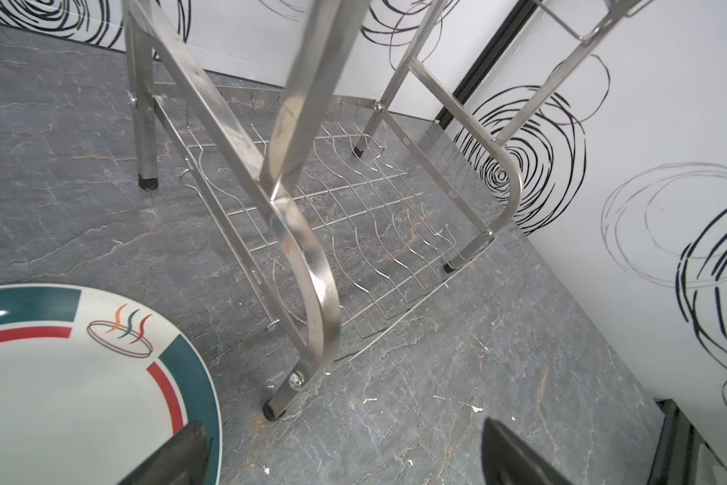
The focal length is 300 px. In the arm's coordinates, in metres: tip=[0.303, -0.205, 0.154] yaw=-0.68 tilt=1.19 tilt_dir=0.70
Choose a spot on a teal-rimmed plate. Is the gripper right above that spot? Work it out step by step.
Teal-rimmed plate: pixel (41, 385)
Where the gripper would land: (245, 480)
Gap right in the image ≈ -0.129 m
Gap up in the image ≈ 0.040 m
Image right, in the arm's axes = (cos(yaw), sin(yaw)) = (cos(-0.68), sin(-0.68)) = (0.778, -0.629)
Image up, in the arm's axes = (-sin(yaw), cos(yaw)) = (0.629, 0.778)
Move = gap right · image right + gap up · image up = -0.129 · (0.778, -0.629) + 0.040 · (0.629, 0.778) = (-0.075, 0.112) m
Goal = tip + move = (0.303, -0.205) + (-0.075, 0.112) = (0.228, -0.093) m
Distance to move = √((-0.075)² + 0.112²) = 0.135 m
Lined up (within 0.02 m)? 0.135 ≥ 0.02, so no
